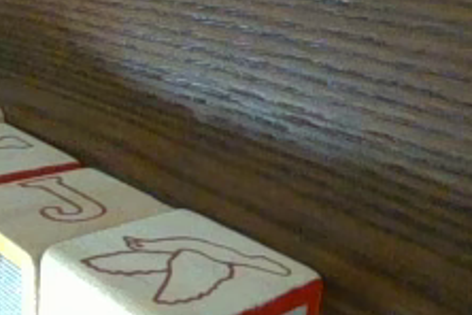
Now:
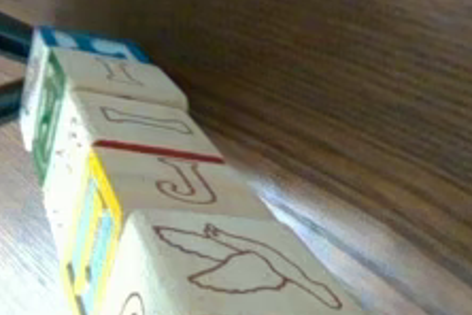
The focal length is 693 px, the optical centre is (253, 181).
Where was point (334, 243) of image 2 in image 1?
hidden
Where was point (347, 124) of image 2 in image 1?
[55, 85]
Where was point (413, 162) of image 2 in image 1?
[115, 114]
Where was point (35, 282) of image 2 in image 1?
out of view
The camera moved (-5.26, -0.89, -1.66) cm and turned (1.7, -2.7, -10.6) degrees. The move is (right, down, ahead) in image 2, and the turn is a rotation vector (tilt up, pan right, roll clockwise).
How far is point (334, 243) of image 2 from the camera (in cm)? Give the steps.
In image 1: hidden, so can't triangulate
Depth: about 16.6 cm
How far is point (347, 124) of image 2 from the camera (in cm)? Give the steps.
In image 1: (55, 85)
Lens distortion: small
Corrected for the turn = (55, 85) rotated by (-1.7, 2.7, 10.6) degrees = (109, 76)
Parallax in x = 109 - 347 = -238 px
Pixels from centre = 109 - 253 = -144 px
Depth = (focal length * move right - pixels from centre * move ahead) / parallax = (693 * (-5.26) - (-144) * (-1.66)) / (-238) = (-3645.18 - 239.04) / (-238) = -3884.22 / (-238) = 16.3 cm
